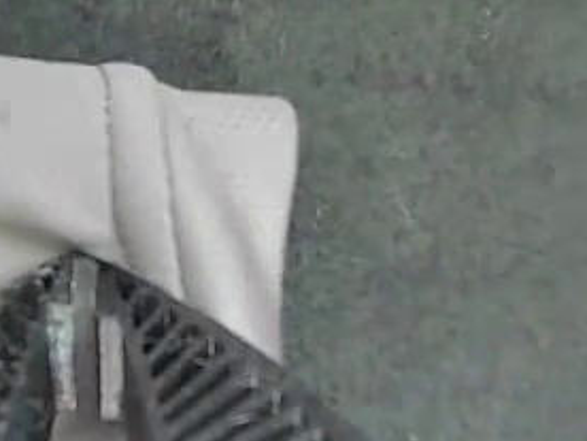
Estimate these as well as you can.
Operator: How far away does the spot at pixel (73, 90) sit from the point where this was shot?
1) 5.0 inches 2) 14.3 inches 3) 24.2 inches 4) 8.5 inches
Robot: 1
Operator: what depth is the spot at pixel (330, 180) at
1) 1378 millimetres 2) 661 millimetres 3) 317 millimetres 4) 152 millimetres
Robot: 4
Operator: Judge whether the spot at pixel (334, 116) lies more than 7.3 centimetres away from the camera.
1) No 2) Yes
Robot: 2
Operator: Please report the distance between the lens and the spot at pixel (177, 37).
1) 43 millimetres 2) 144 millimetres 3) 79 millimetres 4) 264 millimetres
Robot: 2
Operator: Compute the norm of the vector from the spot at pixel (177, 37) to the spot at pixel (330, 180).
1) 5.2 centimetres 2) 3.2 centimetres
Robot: 2
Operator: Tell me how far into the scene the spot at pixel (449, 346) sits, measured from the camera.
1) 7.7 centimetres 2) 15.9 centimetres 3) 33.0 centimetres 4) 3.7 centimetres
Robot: 2
